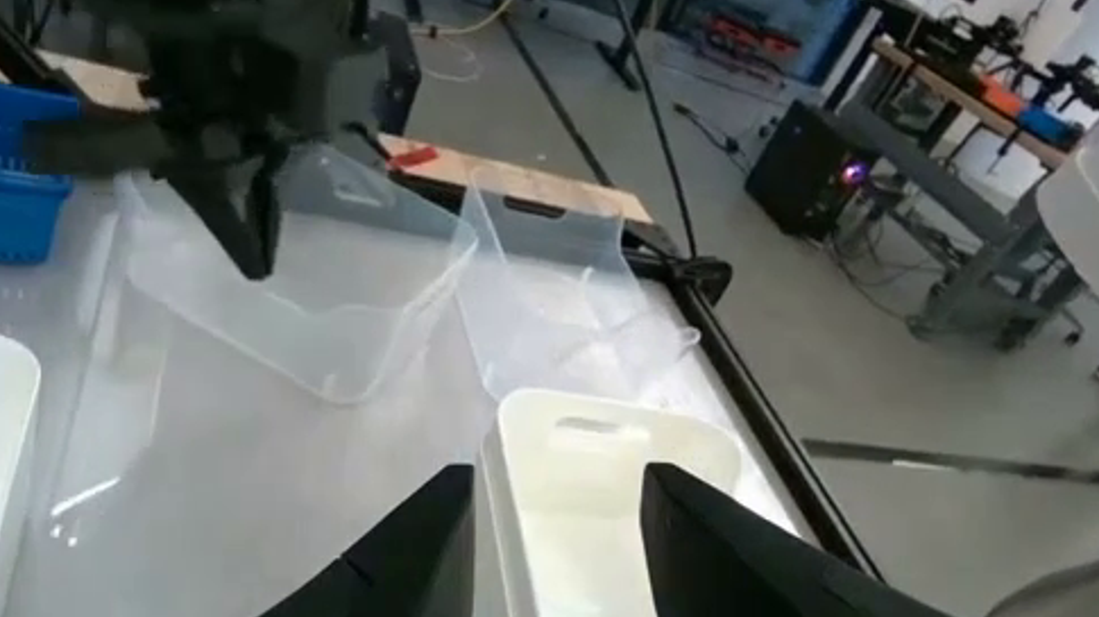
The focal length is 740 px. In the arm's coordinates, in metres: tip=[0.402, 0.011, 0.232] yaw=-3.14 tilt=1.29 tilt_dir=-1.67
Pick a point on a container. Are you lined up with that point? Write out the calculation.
Container: at (334, 323)
Spot straight below the gripper: below the image
Error right in the image ≈ -0.057 m
Error up in the image ≈ 0.346 m
Image right, in the arm's axes = (cos(yaw), sin(yaw)) = (cos(-3.14), sin(-3.14)) = (-1.000, -0.002)
Image up, in the arm's axes = (-sin(yaw), cos(yaw)) = (0.002, -1.000)
Move = error right × image right + error up × image up = -0.057 × (-1.000, -0.002) + 0.346 × (0.002, -1.000) = (0.058, -0.346) m
New position = tip + move = (0.402, 0.011) + (0.058, -0.346) = (0.460, -0.335) m
Length of the move = √(0.058² + (-0.346)²) = 0.351 m
Lined up (within 0.02 m)? 0.351 ≥ 0.02, so no
